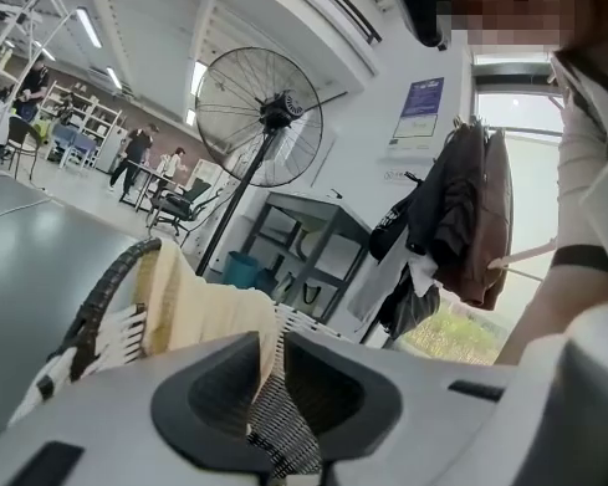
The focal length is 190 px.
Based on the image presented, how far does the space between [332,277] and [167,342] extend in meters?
0.895

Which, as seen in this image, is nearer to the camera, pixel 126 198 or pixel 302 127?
pixel 302 127

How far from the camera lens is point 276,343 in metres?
0.303

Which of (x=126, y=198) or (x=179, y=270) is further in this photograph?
(x=126, y=198)

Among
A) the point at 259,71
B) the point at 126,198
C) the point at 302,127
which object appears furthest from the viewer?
the point at 126,198

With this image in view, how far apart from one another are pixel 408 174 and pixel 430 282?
57.5 cm

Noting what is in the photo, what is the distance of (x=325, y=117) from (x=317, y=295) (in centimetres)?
214.3

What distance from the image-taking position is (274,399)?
11.52 inches

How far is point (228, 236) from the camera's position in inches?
52.54

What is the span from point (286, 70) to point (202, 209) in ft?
8.233

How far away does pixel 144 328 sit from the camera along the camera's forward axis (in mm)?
105

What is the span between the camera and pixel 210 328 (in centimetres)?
20.1

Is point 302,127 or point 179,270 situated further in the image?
point 302,127

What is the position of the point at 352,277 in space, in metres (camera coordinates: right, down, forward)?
(0.275, 0.195, 1.060)

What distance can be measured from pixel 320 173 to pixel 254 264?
113.1cm

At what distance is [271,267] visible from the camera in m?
1.536

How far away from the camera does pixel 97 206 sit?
1439mm

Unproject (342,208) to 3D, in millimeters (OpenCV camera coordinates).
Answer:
(173, -155, 839)

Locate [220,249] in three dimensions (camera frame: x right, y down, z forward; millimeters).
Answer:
(-629, 48, 1334)

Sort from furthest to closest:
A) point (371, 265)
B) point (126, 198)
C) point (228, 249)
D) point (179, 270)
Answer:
point (126, 198)
point (228, 249)
point (371, 265)
point (179, 270)

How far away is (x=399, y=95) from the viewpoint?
52.17 inches

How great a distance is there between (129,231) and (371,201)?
232.6 centimetres

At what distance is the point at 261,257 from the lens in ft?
4.811
